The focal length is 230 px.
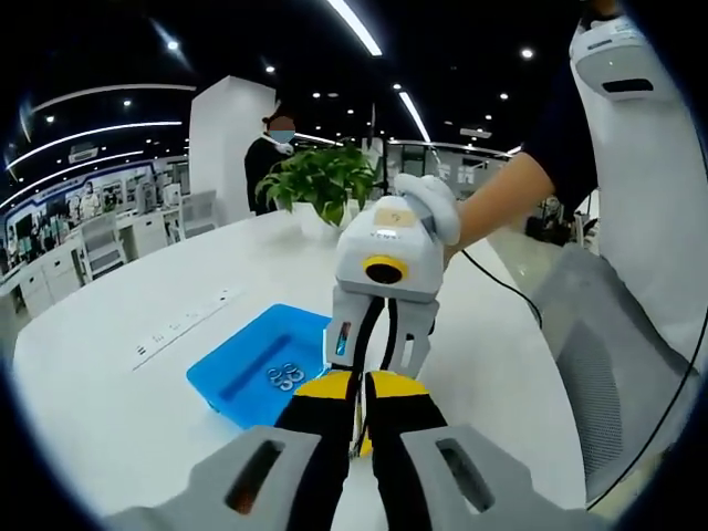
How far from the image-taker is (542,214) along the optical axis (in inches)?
168.74

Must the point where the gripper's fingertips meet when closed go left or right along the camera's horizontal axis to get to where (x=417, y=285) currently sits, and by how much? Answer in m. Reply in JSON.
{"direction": "right", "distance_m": 0.035}

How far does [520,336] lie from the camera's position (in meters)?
0.307

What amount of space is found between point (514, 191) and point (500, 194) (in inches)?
0.82

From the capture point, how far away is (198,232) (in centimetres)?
206.1

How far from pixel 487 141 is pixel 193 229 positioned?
6.242 m

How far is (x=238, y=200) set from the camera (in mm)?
2767

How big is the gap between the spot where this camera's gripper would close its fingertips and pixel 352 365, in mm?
46

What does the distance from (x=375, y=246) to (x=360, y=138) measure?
18.045 feet

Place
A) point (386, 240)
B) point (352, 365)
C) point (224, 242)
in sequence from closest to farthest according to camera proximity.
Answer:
point (386, 240) < point (352, 365) < point (224, 242)

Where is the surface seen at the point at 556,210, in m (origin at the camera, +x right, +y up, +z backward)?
(4.776, 1.360, -4.024)

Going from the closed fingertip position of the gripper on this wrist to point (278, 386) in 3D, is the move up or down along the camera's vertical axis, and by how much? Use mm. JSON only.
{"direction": "down", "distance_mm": 76}

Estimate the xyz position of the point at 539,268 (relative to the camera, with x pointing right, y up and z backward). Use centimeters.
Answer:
(285.4, -1.8, -290.9)

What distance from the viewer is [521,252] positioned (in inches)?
140.84

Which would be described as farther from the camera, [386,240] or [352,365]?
[352,365]

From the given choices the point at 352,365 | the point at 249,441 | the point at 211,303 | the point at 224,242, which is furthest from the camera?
the point at 224,242

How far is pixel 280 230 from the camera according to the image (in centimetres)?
90.7

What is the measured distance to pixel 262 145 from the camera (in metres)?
1.355

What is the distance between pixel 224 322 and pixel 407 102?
475.9 centimetres

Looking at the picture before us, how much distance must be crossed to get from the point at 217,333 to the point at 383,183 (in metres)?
2.021

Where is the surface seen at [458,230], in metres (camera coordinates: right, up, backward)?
(0.064, 0.024, -0.141)

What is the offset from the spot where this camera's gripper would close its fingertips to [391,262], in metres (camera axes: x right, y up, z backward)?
(0.015, 0.061, -0.016)

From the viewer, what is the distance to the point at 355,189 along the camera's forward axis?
704mm

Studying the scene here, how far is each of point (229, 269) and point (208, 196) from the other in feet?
7.153

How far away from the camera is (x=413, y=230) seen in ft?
0.424

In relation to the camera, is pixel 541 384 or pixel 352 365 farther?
pixel 541 384

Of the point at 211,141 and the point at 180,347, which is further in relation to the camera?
the point at 211,141
